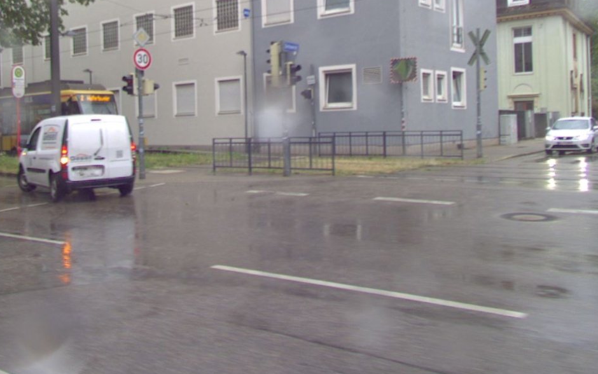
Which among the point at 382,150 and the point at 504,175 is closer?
the point at 504,175

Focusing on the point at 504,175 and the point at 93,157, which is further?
the point at 504,175

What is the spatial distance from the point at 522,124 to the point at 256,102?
17917mm

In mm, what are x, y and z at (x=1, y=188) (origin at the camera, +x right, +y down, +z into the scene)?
(-10325, 110, 21189)

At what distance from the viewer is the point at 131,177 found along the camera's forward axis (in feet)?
42.4

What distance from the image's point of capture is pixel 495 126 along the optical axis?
108 ft

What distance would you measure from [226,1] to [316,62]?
6.06 metres

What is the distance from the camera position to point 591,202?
10.8m

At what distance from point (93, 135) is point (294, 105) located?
51.8 ft

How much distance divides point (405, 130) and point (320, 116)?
3.96 m

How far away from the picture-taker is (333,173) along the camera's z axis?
1708cm

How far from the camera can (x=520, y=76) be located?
5085 centimetres

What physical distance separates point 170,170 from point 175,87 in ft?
41.5

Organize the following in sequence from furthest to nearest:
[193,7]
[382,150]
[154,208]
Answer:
[193,7] > [382,150] > [154,208]

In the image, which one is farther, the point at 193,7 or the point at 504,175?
the point at 193,7

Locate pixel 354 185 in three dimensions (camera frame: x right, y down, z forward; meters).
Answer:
(1.19, -0.05, 14.16)

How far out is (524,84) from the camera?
50.8 meters

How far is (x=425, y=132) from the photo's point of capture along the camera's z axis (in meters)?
26.4

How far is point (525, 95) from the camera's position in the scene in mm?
50628

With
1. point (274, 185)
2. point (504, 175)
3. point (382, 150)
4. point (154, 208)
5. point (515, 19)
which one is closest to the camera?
point (154, 208)

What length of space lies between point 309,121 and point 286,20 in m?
4.52

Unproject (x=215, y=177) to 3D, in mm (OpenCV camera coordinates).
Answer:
(-2239, -232, 16849)

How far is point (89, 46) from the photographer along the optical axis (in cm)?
3562
